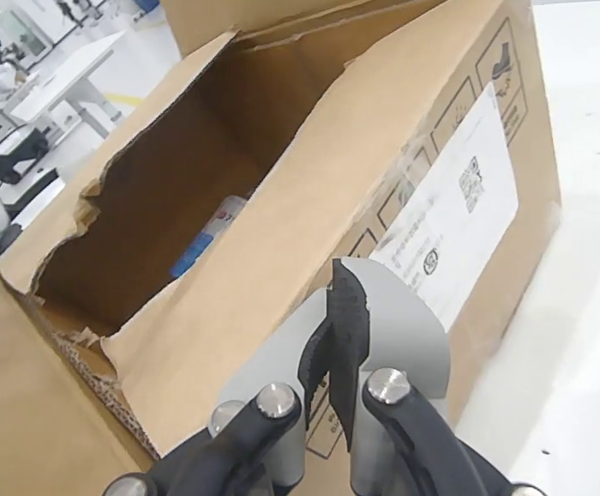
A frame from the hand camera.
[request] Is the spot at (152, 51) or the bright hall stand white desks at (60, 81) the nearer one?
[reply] bright hall stand white desks at (60, 81)
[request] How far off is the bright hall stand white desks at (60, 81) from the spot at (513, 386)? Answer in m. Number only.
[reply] 2.308
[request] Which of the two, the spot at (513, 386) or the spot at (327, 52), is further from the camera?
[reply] spot at (327, 52)
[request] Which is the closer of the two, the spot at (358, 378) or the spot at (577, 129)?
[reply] spot at (358, 378)
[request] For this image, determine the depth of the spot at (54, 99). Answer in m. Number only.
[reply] 1.827
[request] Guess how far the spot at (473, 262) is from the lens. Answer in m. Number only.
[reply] 0.190
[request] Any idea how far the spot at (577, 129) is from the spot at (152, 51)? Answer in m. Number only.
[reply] 4.455
